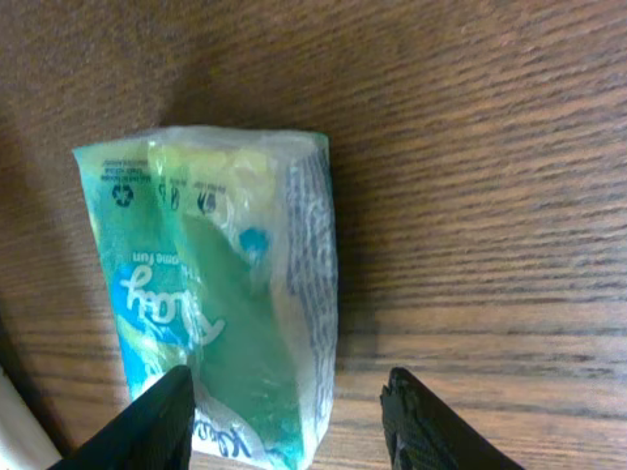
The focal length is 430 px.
Estimate the sideways and vertical offset of the teal packet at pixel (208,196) from the gripper's line of sight. No need to be exact.
=> left: 1 centimeter and up: 5 centimeters
how far away is the teal packet from the camera in this shot
No need to be exact.
=> 8 centimeters
